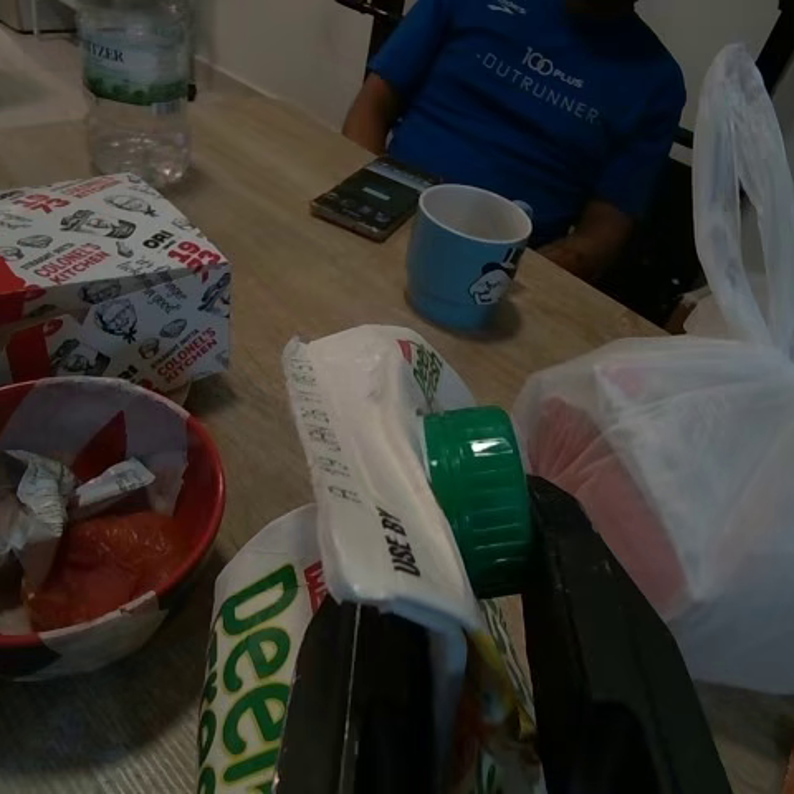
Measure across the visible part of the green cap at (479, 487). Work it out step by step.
Real span: about 2.6 cm
Endpoints: (462, 408), (503, 594)
Span in the image = sqrt((503 - 462)^2 + (594 - 408)^2) = 190 px
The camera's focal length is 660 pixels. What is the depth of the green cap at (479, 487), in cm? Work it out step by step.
Depth = focal length * real span / span in the image = 660 * 2.6 / 190 = 9.0 cm
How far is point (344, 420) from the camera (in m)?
0.086
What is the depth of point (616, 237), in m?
1.073
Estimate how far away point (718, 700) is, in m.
0.326
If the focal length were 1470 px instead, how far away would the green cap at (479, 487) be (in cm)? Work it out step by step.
Depth = focal length * real span / span in the image = 1470 * 2.6 / 190 = 20.1 cm
